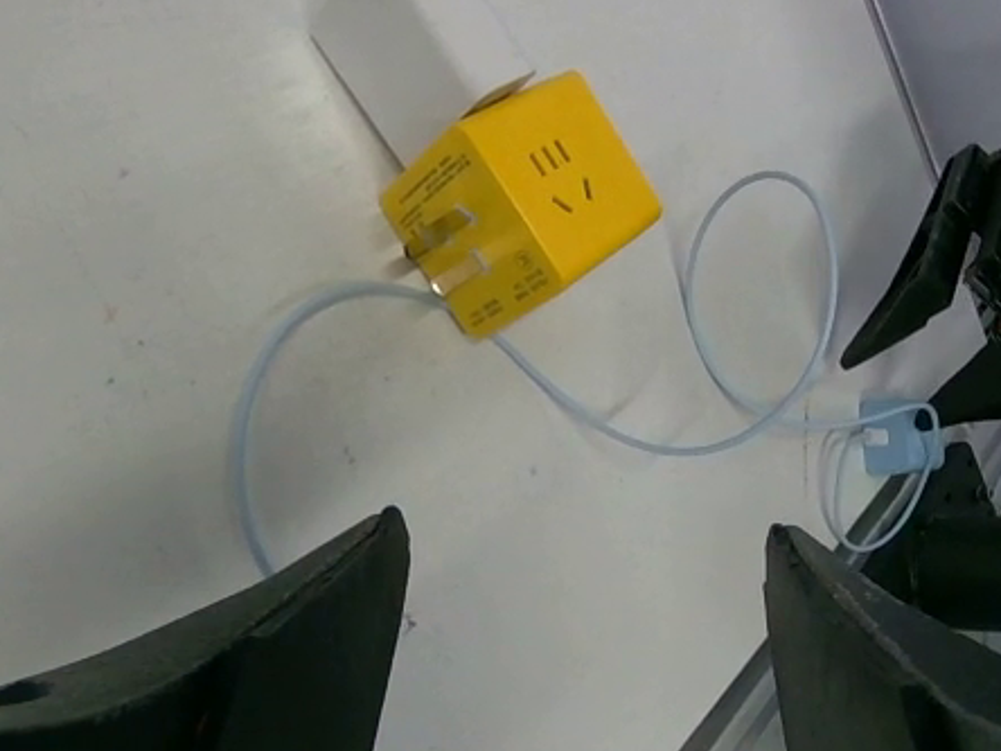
Roughly how long would you say the yellow cube socket is? Give it in inches. Tell me briefly.
Looks like 3.2 inches.
